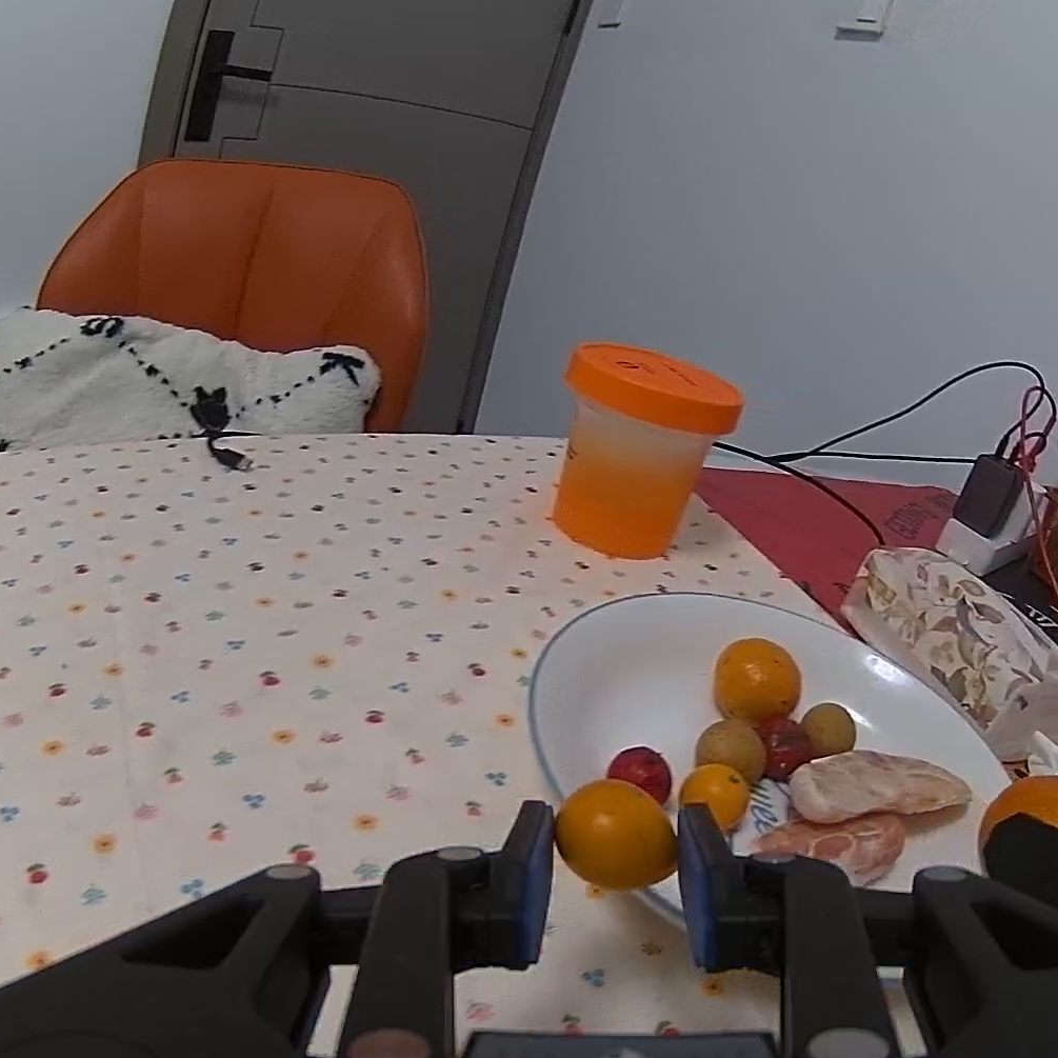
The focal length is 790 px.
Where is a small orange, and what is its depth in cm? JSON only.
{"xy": [759, 680], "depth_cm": 32.4}
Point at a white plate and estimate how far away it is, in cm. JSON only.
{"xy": [624, 676], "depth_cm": 32.2}
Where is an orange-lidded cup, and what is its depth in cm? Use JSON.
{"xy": [647, 424], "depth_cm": 41.1}
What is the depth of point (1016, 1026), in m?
0.06
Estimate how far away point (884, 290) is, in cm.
93.8
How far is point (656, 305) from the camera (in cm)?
131.2
